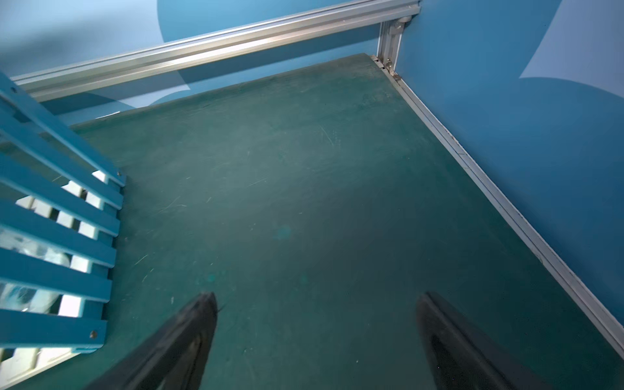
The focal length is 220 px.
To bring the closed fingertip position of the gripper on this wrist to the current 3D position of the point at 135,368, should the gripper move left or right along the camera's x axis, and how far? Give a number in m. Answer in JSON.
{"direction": "left", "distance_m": 0.047}

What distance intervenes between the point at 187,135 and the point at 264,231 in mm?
221

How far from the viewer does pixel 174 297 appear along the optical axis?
22.3 centimetres

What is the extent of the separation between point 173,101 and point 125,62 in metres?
0.083

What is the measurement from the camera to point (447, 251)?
0.752 ft

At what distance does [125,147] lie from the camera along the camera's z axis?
0.355 meters

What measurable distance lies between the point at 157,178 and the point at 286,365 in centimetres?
28.1

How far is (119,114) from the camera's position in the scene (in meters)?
0.406

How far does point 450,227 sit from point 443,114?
0.217m

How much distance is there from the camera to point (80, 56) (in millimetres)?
351

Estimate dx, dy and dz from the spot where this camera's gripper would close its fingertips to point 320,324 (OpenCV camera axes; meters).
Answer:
(0.008, 0.069, 0.105)

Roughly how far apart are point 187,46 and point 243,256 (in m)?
0.335

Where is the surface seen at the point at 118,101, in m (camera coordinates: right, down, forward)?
(-0.355, -0.141, 0.399)

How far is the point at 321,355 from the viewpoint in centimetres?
18.8

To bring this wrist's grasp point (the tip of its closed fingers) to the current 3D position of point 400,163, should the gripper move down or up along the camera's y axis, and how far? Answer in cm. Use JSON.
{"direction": "up", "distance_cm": 7.7}

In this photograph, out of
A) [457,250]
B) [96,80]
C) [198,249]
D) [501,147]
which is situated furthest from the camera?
[96,80]

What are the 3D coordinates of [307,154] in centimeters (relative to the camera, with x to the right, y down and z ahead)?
(-0.6, -4.0, 31.8)

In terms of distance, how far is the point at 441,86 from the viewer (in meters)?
0.366

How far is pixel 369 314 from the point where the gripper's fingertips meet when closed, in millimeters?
134

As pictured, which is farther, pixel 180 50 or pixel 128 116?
pixel 128 116

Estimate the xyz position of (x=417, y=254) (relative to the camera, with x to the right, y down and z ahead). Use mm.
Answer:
(111, 68, 229)

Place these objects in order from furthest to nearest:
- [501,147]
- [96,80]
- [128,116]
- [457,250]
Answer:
[128,116] → [96,80] → [501,147] → [457,250]

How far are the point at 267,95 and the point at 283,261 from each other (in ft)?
0.960

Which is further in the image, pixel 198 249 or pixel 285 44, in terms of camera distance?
pixel 285 44

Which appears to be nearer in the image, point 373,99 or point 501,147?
point 501,147

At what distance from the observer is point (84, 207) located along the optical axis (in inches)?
8.97

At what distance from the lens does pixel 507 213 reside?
0.819 ft
